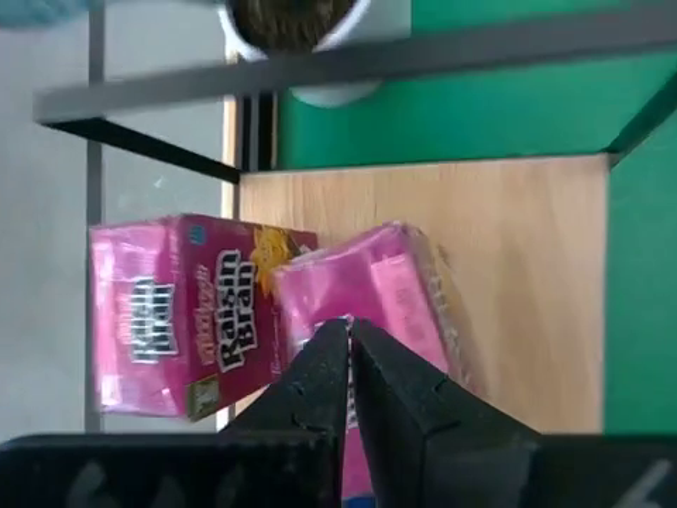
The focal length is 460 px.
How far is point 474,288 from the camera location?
0.234 metres

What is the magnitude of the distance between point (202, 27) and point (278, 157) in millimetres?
1219

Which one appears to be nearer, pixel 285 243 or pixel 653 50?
pixel 653 50

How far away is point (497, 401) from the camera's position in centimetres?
22.9

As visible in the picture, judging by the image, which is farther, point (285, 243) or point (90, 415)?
point (90, 415)

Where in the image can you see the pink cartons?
[381, 288]

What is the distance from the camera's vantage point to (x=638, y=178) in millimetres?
248

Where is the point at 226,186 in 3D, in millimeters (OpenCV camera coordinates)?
(-80, -48, 320)

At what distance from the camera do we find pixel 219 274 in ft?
0.564

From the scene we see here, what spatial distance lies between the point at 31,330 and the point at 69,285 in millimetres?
265

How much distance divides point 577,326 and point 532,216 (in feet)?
0.181

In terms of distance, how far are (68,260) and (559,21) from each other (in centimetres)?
170.7

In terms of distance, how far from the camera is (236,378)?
0.178 metres

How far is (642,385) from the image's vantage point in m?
0.246

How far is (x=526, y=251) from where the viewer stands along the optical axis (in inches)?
8.90

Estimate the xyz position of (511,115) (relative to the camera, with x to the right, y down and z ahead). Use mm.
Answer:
(99, -80, 269)

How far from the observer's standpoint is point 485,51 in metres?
0.105

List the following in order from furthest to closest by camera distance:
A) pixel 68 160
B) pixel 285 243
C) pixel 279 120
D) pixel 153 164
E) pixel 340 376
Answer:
pixel 68 160, pixel 153 164, pixel 279 120, pixel 285 243, pixel 340 376
